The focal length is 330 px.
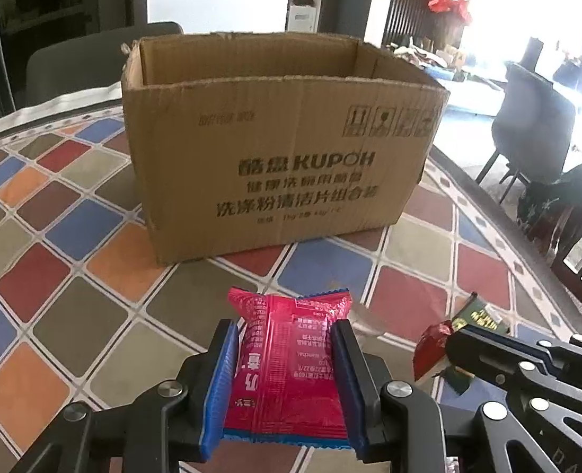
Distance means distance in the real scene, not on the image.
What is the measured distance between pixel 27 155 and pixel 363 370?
506mm

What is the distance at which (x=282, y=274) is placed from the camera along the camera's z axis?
0.262m

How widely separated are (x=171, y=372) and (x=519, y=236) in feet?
1.330

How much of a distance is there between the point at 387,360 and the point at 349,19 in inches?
132.99

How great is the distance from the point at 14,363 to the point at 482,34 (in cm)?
342.2

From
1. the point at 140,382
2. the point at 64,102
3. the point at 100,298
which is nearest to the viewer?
the point at 140,382

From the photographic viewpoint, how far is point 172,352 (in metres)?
0.204

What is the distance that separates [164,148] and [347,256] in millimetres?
178

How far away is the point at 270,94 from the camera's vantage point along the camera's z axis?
17.1cm

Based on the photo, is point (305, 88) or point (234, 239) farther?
point (234, 239)

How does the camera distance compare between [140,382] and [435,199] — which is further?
[435,199]

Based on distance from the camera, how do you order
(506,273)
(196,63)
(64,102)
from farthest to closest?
(64,102) → (506,273) → (196,63)

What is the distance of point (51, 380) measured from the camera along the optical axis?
0.169 metres

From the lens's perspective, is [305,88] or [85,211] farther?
[85,211]

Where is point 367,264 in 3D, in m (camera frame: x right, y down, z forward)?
(0.067, 0.025, 0.280)

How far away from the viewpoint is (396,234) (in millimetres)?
311

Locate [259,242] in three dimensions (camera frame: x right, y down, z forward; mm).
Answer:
(-26, 5, 266)

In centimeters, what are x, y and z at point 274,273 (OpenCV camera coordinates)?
(-1.3, 3.0, 26.2)

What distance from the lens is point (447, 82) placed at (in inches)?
83.99

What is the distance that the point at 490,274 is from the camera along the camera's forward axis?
0.289m

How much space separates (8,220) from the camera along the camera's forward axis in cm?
26.3

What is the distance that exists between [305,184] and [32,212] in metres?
0.297

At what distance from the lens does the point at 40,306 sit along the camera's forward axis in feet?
0.676
